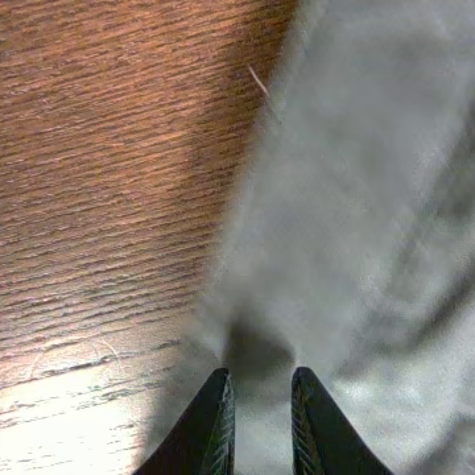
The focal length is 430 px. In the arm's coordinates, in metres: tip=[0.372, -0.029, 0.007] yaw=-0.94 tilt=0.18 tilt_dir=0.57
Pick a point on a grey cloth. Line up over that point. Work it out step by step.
Grey cloth: at (451, 265)
Where the gripper would land: (263, 354)
Error right in the picture ≈ 0.047 m
Error up in the picture ≈ 0.023 m
Picture right, in the arm's axes = (cos(yaw), sin(yaw)) = (cos(-0.94), sin(-0.94)) = (0.590, -0.808)
Picture up, in the arm's axes = (-sin(yaw), cos(yaw)) = (0.808, 0.590)
Move = error right * picture right + error up * picture up = 0.047 * (0.590, -0.808) + 0.023 * (0.808, 0.590) = (0.046, -0.024) m
New position = tip + move = (0.372, -0.029) + (0.046, -0.024) = (0.418, -0.053) m
Length of the move = sqrt(0.046^2 + (-0.024)^2) = 0.052 m
Lined up before the move (within 0.02 m)? 0.052 >= 0.02, so no
